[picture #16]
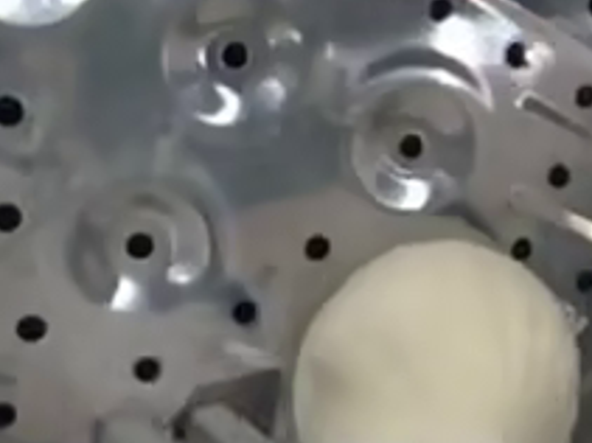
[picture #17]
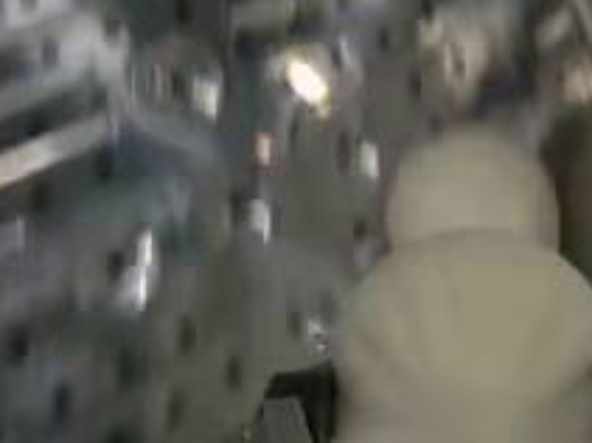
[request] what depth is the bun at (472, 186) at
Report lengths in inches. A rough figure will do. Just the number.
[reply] 14
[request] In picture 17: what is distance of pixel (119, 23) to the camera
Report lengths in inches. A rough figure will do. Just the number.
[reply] 14
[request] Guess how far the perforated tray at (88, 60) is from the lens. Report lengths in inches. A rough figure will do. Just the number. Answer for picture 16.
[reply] 9
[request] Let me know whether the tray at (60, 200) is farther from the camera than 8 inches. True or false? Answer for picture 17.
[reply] True.
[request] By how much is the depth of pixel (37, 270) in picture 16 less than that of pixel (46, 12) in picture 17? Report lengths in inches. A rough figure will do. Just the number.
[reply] 5
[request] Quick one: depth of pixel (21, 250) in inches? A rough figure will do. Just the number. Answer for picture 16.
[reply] 9
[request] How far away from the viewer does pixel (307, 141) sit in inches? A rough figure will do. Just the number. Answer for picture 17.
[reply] 15
